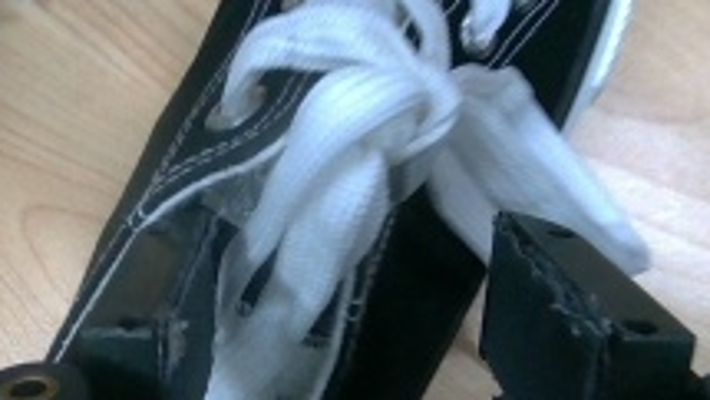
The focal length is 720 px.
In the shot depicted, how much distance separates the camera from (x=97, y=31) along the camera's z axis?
185mm

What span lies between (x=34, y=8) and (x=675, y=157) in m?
0.173

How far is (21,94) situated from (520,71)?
12.2 cm

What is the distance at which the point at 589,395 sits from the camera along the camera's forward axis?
0.075 m

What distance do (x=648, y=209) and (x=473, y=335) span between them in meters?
0.057

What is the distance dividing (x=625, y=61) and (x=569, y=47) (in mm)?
49

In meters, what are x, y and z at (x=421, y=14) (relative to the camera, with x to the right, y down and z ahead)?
(0.011, -0.032, 0.127)

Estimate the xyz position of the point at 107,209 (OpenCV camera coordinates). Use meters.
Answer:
(-0.063, 0.002, 0.176)

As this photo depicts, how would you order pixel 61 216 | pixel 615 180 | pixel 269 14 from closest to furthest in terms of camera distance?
1. pixel 269 14
2. pixel 61 216
3. pixel 615 180

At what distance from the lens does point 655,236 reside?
19.4cm

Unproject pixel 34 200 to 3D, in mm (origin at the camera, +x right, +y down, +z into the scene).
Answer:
(-81, 0, 174)

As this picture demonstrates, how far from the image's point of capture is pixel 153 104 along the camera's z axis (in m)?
0.183

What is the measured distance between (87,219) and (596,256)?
12.8 cm

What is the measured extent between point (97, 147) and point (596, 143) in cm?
12.9

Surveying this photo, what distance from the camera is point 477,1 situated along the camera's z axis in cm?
13.8

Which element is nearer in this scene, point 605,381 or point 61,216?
point 605,381

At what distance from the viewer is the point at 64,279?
17.2 cm

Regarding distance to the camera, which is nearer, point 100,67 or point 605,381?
point 605,381

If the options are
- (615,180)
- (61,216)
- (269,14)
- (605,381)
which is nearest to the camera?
(605,381)

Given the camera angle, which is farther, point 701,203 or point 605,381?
point 701,203

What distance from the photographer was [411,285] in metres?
0.140

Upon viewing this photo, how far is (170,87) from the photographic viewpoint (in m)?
0.184

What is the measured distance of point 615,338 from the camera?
73 millimetres
